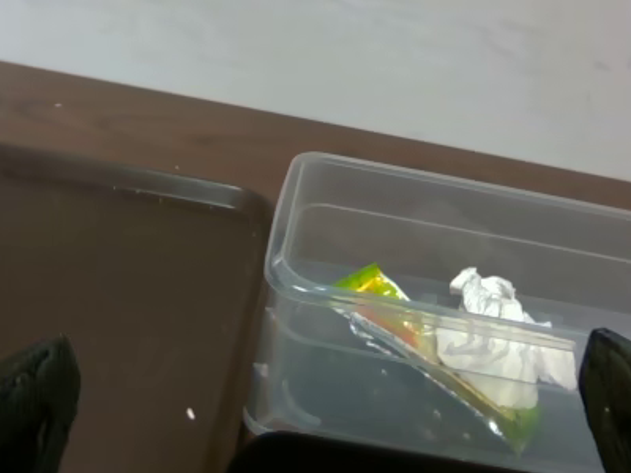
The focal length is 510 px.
Tell me the distance from the viewpoint to the tub at pixel column 324, row 249. Use centimeters. Just the number.
35.0
How far to the side of the end effector does the tub at pixel column 324, row 249 lie? Use centimeters. Just the number. Positive means left.
-0.2
